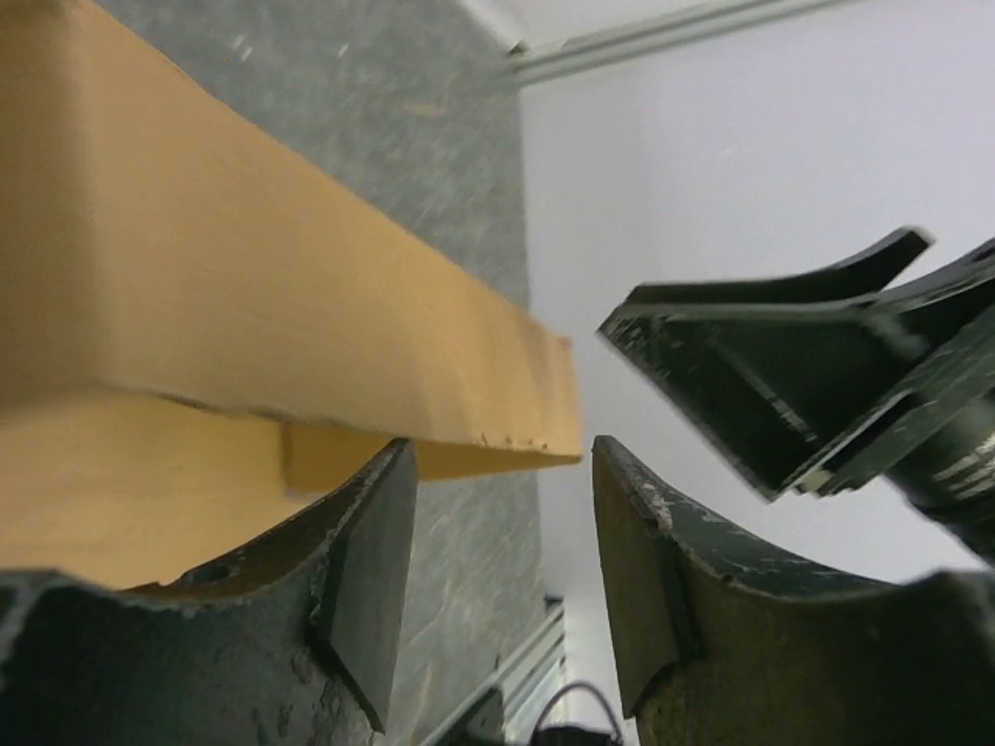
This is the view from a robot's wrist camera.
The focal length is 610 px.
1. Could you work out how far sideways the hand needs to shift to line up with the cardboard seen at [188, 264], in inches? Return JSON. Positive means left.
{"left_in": 2.0}
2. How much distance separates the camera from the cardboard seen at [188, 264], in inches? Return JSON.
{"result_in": 4.0}
